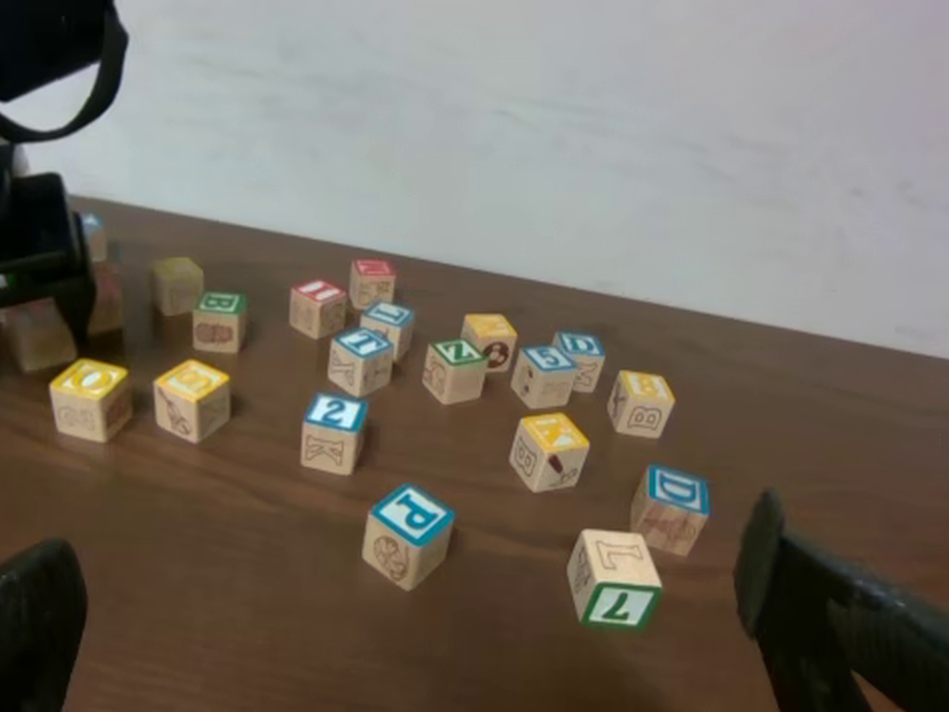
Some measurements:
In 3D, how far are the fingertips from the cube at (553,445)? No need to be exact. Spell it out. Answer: Twenty-eight centimetres
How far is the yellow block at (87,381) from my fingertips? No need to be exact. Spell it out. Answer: Thirty centimetres
